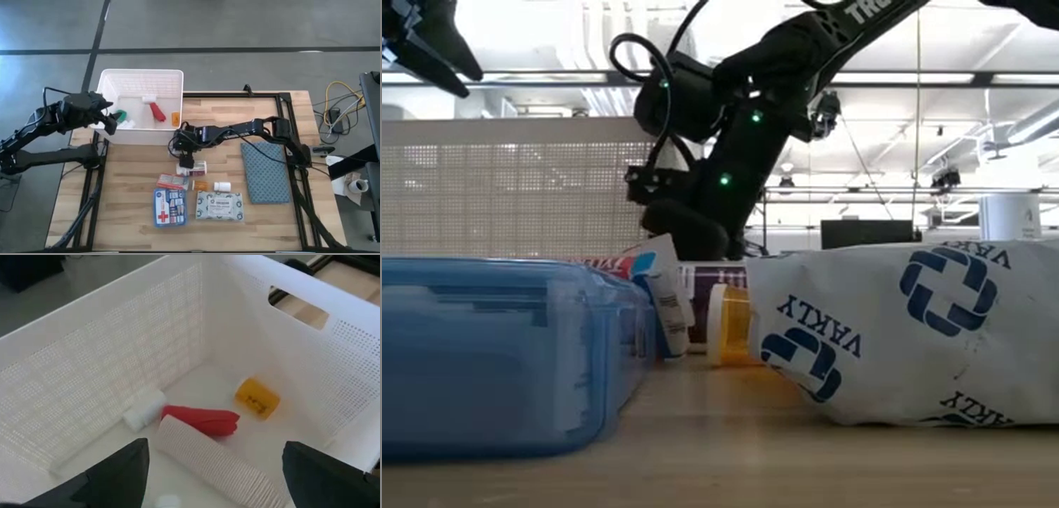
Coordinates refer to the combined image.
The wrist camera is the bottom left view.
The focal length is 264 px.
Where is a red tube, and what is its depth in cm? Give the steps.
Pixel: (202, 417)
Endpoints: (199, 431), (201, 408)
Apparent span = sqrt((201 - 199)^2 + (431 - 408)^2) = 23 px
Physical span: about 3.3 cm
Depth = focal length * physical span / apparent span = 264 * 3.3 / 23 = 37.9 cm
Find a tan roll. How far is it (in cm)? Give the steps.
Pixel: (213, 471)
Endpoints: (211, 486), (230, 451)
Apparent span = sqrt((230 - 211)^2 + (486 - 451)^2) = 40 px
Physical span: about 5.5 cm
Depth = focal length * physical span / apparent span = 264 * 5.5 / 40 = 36.3 cm
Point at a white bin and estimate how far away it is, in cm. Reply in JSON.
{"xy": [352, 352], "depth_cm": 28.6}
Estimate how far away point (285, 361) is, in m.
0.365
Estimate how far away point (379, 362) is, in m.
0.270
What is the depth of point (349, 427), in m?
0.332
